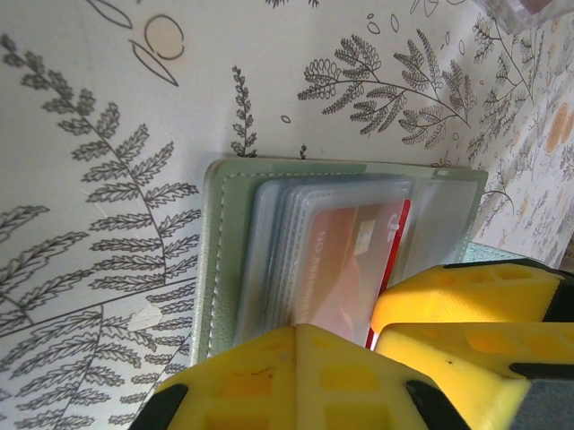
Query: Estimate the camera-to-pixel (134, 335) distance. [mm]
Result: 77 mm
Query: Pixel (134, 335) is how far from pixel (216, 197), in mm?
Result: 36 mm
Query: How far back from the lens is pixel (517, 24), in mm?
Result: 154 mm
